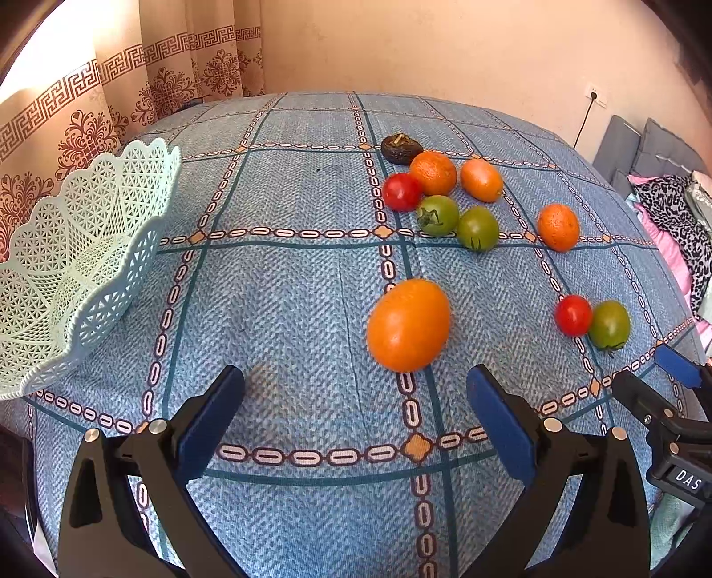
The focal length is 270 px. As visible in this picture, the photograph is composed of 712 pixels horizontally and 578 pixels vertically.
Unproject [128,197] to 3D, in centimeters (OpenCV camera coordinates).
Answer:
(-18.9, -7.9, 16.3)

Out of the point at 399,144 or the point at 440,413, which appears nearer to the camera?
the point at 440,413

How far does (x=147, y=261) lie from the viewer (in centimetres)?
10.4

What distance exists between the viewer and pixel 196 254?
15.5 cm

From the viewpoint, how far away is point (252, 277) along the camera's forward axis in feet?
0.481

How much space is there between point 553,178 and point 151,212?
1.359 feet

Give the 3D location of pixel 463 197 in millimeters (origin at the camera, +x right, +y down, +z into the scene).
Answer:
(94, -80, 210)

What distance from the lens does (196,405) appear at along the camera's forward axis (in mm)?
75

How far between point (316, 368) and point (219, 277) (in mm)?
77

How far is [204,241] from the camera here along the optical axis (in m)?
0.162

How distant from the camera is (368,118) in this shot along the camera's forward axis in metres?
0.295

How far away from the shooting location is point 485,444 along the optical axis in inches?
4.00

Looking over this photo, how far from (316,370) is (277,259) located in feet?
0.232

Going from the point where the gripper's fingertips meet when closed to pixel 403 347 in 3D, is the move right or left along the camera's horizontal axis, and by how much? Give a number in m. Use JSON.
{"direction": "right", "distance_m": 0.020}

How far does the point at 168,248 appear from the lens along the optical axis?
0.518 ft

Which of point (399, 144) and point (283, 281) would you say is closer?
point (283, 281)

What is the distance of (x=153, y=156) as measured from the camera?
15.0 cm

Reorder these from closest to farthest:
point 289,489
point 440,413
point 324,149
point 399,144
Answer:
point 289,489 < point 440,413 < point 399,144 < point 324,149

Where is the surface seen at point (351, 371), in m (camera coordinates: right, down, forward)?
(0.000, 0.037, 0.123)

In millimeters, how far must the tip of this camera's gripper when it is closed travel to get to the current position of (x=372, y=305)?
32

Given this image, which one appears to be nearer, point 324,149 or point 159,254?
point 159,254

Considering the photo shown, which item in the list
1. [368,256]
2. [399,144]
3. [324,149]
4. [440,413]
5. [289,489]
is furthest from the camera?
[324,149]

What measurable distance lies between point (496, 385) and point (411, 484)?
5.5 centimetres

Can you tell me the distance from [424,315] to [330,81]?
3.636ft

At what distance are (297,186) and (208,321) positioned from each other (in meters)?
0.126

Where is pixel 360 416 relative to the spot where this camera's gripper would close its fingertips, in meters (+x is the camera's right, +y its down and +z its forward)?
(0.004, 0.020, -0.020)

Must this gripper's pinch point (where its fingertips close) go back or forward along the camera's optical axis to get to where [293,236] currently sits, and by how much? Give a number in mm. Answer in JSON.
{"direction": "forward", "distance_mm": 38}
